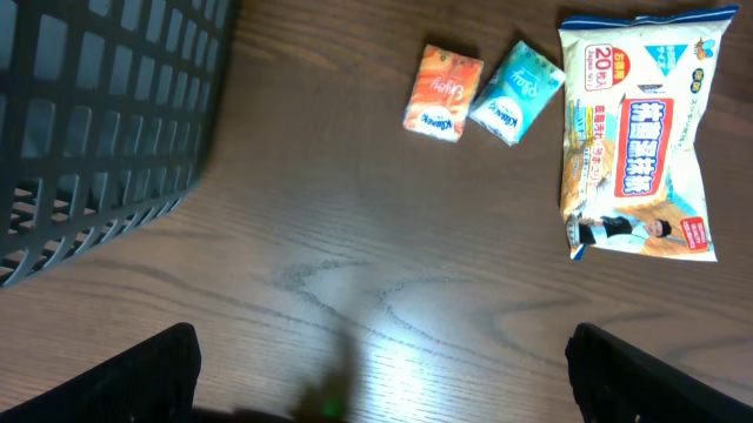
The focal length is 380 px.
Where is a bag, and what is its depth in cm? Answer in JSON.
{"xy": [641, 60], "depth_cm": 31.4}
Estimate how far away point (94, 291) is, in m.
0.407
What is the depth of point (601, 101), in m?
0.327
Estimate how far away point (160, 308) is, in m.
0.406
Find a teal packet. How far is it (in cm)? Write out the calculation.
Position in the image: (526, 81)
Edges: (490, 130), (544, 57)
Apparent size = sqrt((544 - 490)**2 + (130 - 57)**2) = 91 px
True size ~ 7.6 cm
Depth = focal length * true size / apparent size = 380 * 7.6 / 91 = 31.7 cm
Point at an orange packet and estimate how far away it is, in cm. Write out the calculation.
Position in the image: (448, 75)
Edges: (430, 135), (455, 54)
Apparent size = sqrt((455 - 430)**2 + (135 - 54)**2) = 85 px
True size ~ 7.2 cm
Depth = focal length * true size / apparent size = 380 * 7.2 / 85 = 32.2 cm
